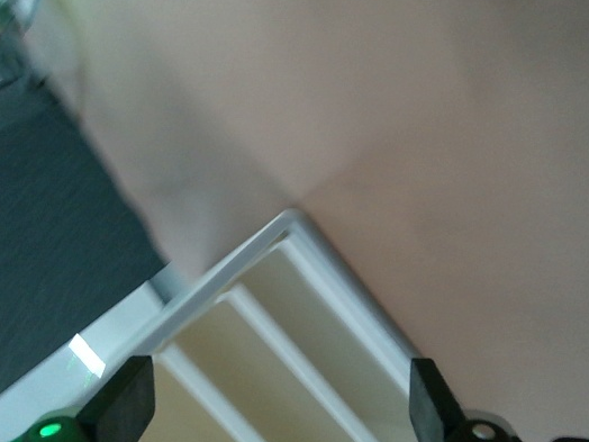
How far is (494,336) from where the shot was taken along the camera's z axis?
315mm

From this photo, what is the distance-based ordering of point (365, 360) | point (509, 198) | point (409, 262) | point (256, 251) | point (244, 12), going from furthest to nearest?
1. point (365, 360)
2. point (256, 251)
3. point (409, 262)
4. point (244, 12)
5. point (509, 198)

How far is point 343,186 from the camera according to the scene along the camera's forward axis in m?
0.329

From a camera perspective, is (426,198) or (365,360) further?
(365,360)

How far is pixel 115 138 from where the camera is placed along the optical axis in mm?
583

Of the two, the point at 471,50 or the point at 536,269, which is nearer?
the point at 471,50

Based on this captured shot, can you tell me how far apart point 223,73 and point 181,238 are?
342mm

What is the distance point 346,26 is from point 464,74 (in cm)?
7.3

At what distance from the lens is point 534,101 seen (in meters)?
0.198

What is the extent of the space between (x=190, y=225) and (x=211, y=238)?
4.2 centimetres

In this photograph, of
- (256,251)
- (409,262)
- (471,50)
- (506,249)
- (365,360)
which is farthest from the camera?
(365,360)

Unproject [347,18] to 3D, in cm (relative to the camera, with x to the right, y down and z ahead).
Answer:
(3.0, -11.3, 24.0)

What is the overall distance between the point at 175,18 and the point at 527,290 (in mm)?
324

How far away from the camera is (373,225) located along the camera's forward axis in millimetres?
333

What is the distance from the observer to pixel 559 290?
0.827 ft

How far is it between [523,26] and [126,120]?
17.88 inches

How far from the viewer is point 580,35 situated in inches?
6.74

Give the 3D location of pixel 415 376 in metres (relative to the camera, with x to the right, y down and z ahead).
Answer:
(0.040, 0.051, 0.142)

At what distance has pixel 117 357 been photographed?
316 millimetres

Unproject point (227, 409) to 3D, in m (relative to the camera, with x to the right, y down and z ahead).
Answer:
(-0.049, 0.140, 0.324)

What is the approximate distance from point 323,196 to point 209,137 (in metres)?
0.137

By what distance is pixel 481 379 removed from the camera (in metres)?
0.357
